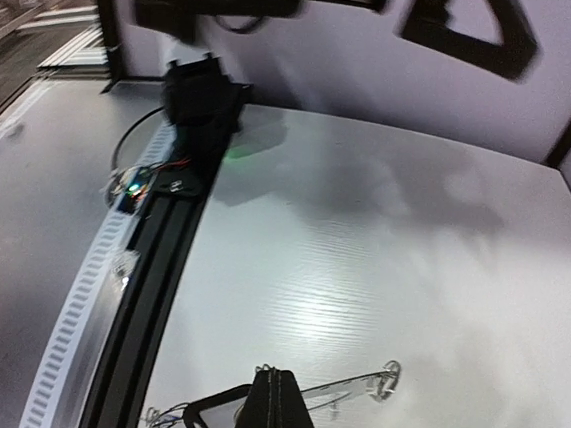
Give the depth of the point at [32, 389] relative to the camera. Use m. The point at [32, 389] sits about 0.261 meters away.
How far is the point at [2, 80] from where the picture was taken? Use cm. Around 210.3 centimeters.
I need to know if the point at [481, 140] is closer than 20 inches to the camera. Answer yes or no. No.
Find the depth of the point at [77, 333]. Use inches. It's about 12.4 inches away.
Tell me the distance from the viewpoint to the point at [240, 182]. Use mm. It's about 482 millimeters away.
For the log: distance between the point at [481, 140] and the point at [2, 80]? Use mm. 3376 millimeters or so.
